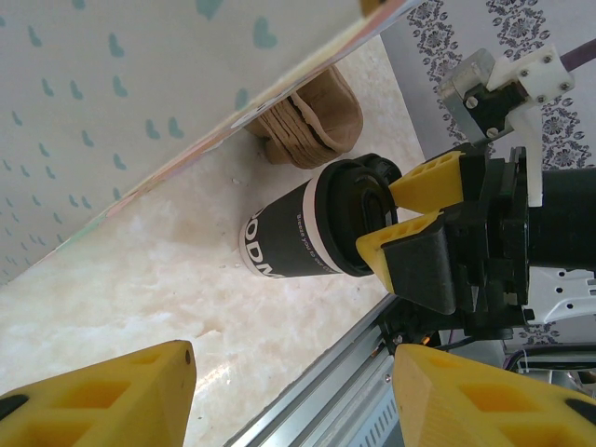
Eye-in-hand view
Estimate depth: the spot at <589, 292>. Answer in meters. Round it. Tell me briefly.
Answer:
The spot at <589, 292> sits 0.38 meters from the camera.
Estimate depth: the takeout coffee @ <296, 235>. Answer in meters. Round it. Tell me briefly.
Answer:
The takeout coffee @ <296, 235> sits 0.27 meters from the camera.
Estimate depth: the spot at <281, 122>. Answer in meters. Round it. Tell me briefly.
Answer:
The spot at <281, 122> sits 0.33 meters from the camera.
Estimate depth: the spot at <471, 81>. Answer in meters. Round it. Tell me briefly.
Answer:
The spot at <471, 81> sits 0.18 meters from the camera.
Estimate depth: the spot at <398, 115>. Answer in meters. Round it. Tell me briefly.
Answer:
The spot at <398, 115> sits 0.67 meters from the camera.
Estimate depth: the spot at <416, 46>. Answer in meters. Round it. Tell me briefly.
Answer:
The spot at <416, 46> sits 0.74 meters from the camera.
